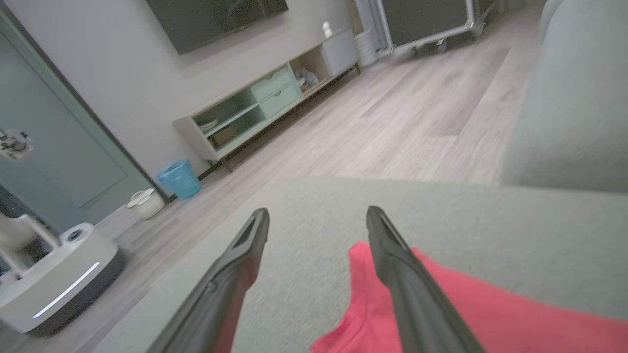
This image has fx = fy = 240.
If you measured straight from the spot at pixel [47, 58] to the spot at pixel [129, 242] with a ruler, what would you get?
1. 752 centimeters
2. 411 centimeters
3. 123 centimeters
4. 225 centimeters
3.
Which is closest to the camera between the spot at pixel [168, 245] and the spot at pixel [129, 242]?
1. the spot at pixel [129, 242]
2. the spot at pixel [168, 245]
2.
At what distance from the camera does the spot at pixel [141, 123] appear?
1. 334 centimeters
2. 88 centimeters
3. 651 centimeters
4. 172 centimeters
4.
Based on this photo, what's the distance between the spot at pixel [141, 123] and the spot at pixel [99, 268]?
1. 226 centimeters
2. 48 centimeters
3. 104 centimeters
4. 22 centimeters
3.
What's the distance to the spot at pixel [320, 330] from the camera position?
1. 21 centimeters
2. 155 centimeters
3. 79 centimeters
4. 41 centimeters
1.
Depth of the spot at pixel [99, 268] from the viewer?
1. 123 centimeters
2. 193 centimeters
1.
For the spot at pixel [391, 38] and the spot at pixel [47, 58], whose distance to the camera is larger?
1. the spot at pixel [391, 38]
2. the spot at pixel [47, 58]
1.
